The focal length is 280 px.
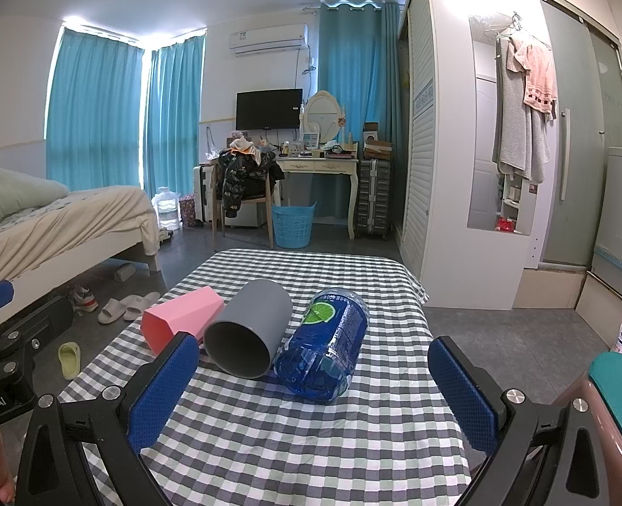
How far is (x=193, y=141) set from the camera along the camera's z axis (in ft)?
9.937

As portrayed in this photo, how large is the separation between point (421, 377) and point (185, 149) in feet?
11.859

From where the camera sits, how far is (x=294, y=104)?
2.554 metres

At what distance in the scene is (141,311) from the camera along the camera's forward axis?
3.789 feet

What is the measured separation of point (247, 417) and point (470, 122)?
1.338 meters

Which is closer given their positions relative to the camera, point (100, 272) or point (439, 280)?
point (439, 280)

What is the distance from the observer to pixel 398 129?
2.398 meters

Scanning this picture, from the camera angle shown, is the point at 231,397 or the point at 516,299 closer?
the point at 231,397

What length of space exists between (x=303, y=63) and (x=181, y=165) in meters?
1.951

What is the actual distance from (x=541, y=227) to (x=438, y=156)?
728 millimetres

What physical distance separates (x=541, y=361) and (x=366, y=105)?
2.594 m

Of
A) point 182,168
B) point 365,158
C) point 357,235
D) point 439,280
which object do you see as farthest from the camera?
point 182,168

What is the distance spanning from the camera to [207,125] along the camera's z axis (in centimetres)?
287.3

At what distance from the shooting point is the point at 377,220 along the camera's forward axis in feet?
7.893

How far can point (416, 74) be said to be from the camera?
4.919ft

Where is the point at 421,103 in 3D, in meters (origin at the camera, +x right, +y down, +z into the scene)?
(0.666, -0.908, 1.403)

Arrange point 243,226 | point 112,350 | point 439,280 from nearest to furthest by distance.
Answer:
1. point 112,350
2. point 439,280
3. point 243,226

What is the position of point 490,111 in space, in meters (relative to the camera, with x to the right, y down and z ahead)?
(0.855, -0.684, 0.986)

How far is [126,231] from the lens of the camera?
53.69 inches

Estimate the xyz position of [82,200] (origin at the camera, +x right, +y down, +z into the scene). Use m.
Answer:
(-1.228, -0.287, 1.079)

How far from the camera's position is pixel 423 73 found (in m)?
1.279

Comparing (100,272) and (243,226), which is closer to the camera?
(100,272)

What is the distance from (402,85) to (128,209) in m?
2.580
